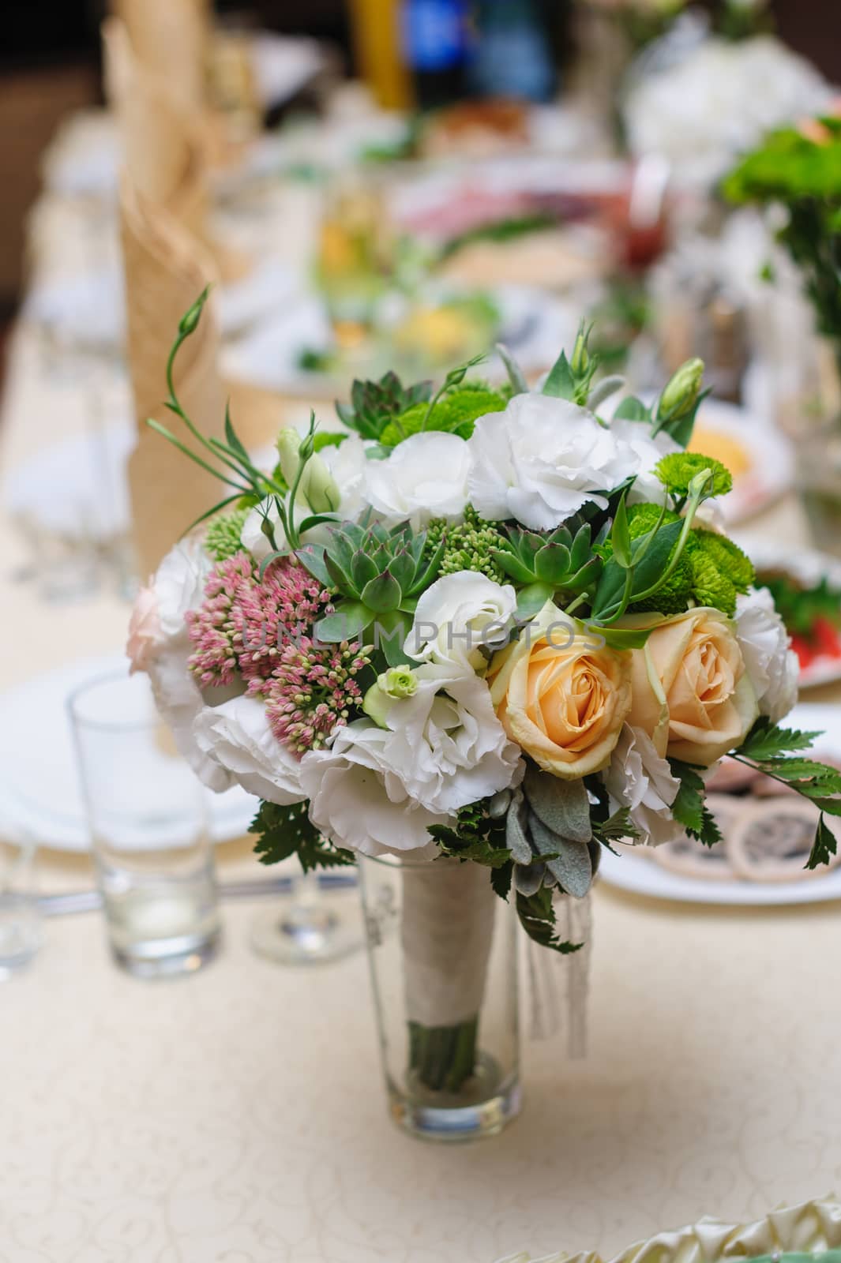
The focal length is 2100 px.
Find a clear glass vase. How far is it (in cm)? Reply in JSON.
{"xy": [444, 995], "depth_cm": 90.0}
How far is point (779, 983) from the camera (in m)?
1.03
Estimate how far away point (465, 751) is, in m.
0.78
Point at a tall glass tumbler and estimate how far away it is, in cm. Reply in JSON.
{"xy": [144, 830], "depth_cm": 102.8}
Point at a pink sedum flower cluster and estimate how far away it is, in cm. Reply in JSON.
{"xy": [275, 647], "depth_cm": 80.6}
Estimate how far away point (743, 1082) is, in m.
0.97
